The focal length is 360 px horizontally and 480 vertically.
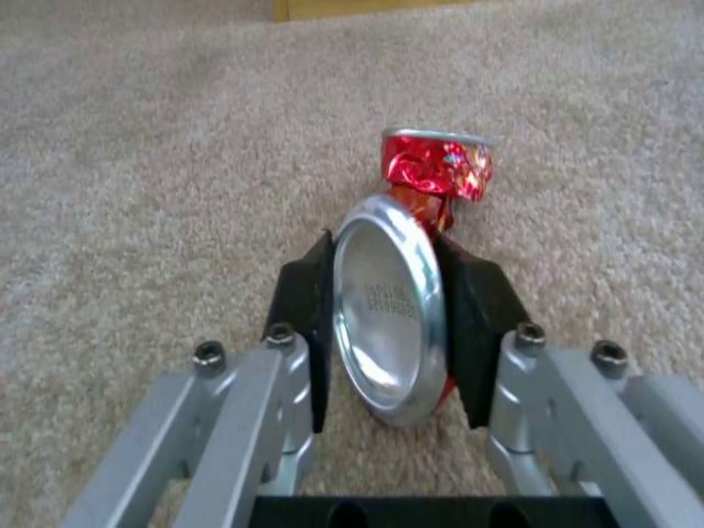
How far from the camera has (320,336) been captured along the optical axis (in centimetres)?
8.8

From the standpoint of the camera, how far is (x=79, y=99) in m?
0.29

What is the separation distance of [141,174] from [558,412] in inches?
9.28

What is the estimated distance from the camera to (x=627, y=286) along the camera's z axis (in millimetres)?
152

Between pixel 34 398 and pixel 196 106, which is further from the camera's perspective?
pixel 196 106

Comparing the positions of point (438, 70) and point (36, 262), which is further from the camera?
point (438, 70)

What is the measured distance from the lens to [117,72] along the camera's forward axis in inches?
12.58

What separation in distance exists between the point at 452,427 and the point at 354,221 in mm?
61

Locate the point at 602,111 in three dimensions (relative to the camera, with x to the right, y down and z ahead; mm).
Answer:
(168, -79, 242)

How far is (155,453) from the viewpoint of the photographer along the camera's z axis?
0.203 feet

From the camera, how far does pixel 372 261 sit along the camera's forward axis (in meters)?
0.12

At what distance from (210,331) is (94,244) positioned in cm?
8.7

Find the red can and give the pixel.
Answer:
(399,285)

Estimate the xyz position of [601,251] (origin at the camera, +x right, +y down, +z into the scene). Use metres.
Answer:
(0.114, -0.005, 0.164)

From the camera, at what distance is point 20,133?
0.26m

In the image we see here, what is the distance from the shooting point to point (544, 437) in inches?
2.84

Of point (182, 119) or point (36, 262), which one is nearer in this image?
point (36, 262)

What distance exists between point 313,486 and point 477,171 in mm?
106
